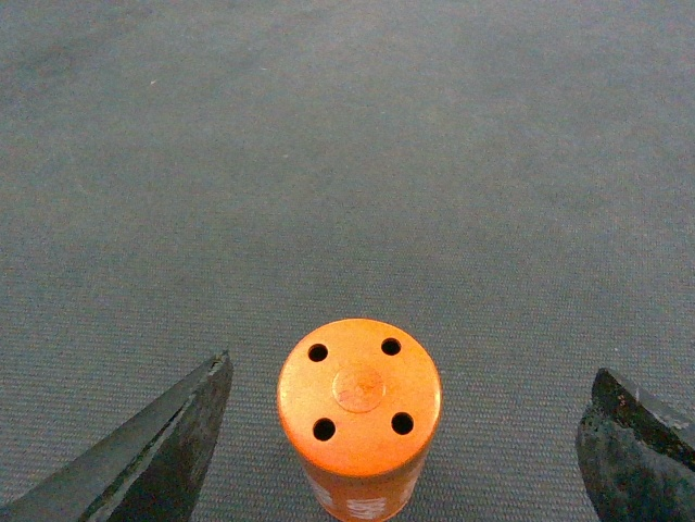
(1) What distance separates the spot at (x=419, y=394) from the camera? (Unit: cm)
Solution: 11.7
(2) quick q: the spot at (x=432, y=312) under 10 cm from the cam?
Solution: no
(3) depth of the spot at (x=324, y=240)
(Unit: cm)
Solution: 26.7
